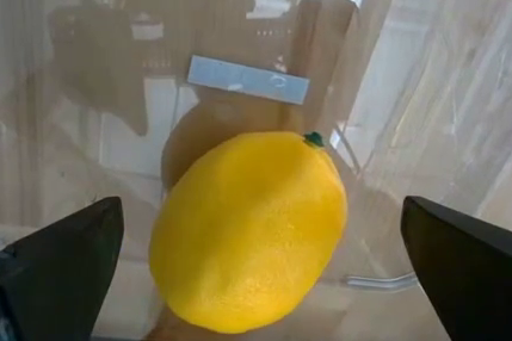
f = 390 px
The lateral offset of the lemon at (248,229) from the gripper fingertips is 0.5 centimetres to the left.
